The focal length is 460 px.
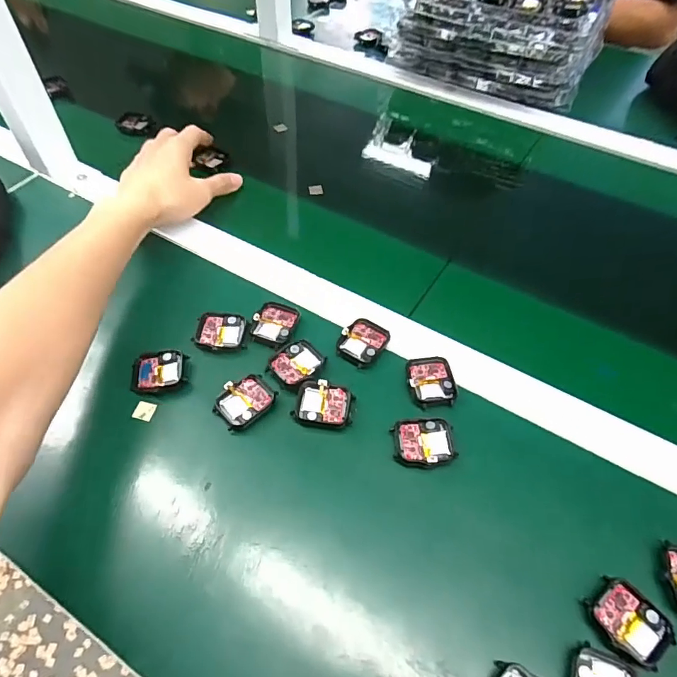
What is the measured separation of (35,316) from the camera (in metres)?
0.285

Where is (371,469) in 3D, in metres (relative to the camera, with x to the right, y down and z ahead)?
(0.025, 0.102, 0.349)

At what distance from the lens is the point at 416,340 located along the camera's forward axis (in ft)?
1.375

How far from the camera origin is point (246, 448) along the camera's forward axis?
0.357 m

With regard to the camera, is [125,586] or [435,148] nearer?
[125,586]

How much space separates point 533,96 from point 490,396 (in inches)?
20.28

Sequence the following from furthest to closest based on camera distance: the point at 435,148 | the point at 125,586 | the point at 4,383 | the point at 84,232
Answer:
the point at 435,148
the point at 84,232
the point at 125,586
the point at 4,383

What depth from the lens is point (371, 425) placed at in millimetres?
365

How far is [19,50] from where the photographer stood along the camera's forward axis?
0.474 m

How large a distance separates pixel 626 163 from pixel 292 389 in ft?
1.906

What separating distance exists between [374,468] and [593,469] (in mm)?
165

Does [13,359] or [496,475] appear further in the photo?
[496,475]

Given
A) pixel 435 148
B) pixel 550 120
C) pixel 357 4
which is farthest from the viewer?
pixel 357 4

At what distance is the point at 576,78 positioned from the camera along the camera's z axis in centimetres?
66.7

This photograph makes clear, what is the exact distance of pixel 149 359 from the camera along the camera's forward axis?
1.294 ft

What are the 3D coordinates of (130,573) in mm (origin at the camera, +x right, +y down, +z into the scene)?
(-149, 168, 313)

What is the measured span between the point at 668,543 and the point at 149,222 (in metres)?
0.488

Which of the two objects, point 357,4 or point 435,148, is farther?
point 357,4

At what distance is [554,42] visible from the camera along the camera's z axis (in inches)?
25.24

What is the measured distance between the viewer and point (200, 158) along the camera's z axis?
58.2 centimetres

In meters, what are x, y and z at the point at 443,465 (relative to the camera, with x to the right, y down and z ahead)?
(0.080, 0.099, 0.350)

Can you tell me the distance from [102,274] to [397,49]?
0.609m

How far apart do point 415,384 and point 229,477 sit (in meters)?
0.167
